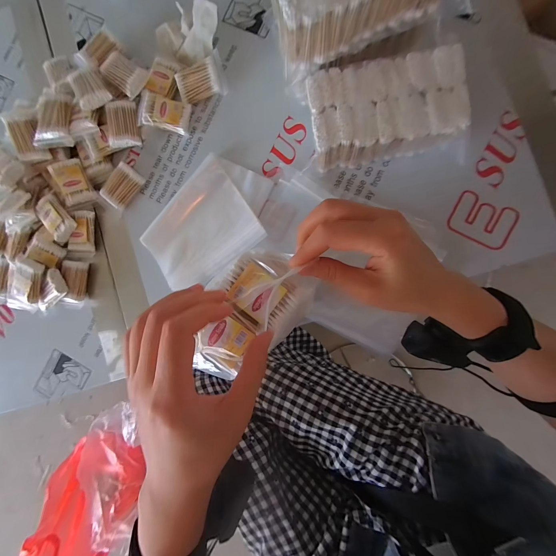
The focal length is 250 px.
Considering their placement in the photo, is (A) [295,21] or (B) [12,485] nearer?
(A) [295,21]

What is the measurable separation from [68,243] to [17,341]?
239 mm

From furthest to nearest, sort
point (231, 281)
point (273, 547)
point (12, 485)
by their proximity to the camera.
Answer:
1. point (12, 485)
2. point (273, 547)
3. point (231, 281)

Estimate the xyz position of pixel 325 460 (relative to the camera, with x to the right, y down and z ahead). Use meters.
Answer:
(0.068, 0.258, 0.358)

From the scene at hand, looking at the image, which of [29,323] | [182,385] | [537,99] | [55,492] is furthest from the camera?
[55,492]

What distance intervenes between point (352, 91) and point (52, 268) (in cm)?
58.0

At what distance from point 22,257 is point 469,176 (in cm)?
77.4

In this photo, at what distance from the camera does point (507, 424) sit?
745mm

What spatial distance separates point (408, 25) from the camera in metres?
0.344

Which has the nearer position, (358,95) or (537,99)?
(358,95)

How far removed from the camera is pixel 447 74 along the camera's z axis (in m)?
0.338

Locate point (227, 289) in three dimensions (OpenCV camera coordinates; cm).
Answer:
(-4.7, 1.0, 23.6)

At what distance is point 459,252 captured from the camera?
409 millimetres

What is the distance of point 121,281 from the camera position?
1.598ft

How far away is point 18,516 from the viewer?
1.088 metres

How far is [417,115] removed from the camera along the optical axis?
34.1 cm

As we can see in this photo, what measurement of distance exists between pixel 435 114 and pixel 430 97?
0.082 feet

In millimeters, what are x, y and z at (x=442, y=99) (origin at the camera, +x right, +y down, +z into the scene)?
(221, -240, 340)

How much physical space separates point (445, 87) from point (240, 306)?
39.9 centimetres

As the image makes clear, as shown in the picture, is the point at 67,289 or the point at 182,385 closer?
the point at 182,385

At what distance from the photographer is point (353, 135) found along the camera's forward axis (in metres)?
0.349

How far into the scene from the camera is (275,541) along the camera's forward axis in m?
0.328

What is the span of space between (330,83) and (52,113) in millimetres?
468
